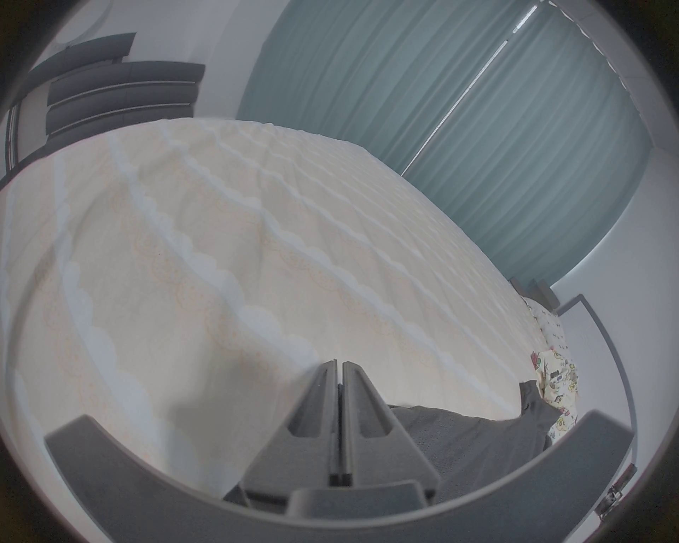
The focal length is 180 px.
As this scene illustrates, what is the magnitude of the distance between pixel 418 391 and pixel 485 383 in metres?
0.146

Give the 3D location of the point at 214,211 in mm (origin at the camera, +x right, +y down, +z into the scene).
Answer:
(-109, -53, 138)

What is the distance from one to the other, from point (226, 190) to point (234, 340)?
0.153 m

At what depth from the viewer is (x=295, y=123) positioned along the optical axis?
1.320 m

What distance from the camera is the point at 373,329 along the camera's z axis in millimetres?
144

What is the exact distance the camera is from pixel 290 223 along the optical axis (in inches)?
7.03

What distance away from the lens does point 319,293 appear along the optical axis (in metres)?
0.141

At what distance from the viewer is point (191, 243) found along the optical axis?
10.9 centimetres

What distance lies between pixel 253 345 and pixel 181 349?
0.038 metres

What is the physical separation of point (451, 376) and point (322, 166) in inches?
16.23

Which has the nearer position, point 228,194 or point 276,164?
point 228,194

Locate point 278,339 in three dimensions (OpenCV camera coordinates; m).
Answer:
(-0.036, 0.041, 0.103)

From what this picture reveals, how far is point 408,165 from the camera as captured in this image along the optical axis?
117.8cm

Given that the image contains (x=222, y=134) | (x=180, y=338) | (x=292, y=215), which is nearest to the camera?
(x=180, y=338)

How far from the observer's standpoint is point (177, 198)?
124 mm

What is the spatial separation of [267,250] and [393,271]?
0.477 feet

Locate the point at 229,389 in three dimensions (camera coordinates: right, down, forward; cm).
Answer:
(-5.4, 5.8, 7.2)

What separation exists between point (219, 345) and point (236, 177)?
0.622 feet

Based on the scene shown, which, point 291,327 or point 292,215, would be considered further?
point 292,215

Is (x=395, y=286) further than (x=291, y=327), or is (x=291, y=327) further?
(x=395, y=286)

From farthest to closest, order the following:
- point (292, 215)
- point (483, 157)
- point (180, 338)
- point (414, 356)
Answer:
point (483, 157) > point (292, 215) > point (414, 356) > point (180, 338)

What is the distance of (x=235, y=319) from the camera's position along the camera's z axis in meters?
0.096

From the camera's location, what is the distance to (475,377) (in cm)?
17.4
